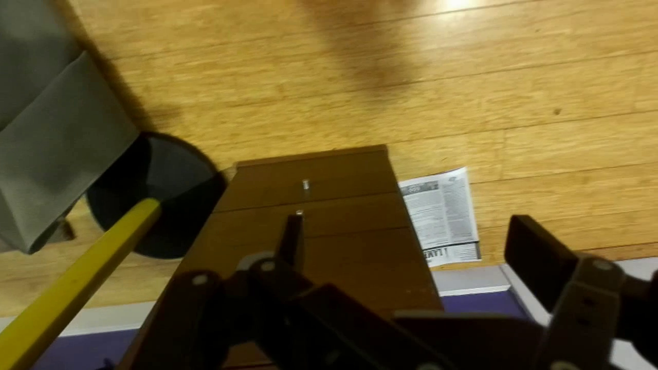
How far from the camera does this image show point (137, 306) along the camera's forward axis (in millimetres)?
1137

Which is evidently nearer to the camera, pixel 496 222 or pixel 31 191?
pixel 31 191

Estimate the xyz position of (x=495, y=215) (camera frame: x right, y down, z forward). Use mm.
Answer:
(442, 78, 1016)

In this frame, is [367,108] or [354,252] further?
[367,108]

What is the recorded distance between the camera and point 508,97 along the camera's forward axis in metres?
0.885

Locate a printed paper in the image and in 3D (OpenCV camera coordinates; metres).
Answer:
[442, 216], at (0.295, 0.081, 1.005)

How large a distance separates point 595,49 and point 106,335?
1436 mm

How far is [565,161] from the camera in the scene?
95.2 centimetres

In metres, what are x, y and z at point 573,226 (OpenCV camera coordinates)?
(0.663, 0.110, 1.034)

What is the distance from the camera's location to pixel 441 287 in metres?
1.056

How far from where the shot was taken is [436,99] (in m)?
0.885

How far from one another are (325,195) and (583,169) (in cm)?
70.0

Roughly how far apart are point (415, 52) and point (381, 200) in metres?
0.380

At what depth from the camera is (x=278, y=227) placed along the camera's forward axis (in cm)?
62.0

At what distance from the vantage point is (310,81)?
2.845 ft

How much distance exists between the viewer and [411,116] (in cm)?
90.1

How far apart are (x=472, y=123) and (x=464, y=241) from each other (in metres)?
0.331

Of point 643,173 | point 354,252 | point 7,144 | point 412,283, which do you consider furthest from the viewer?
point 643,173
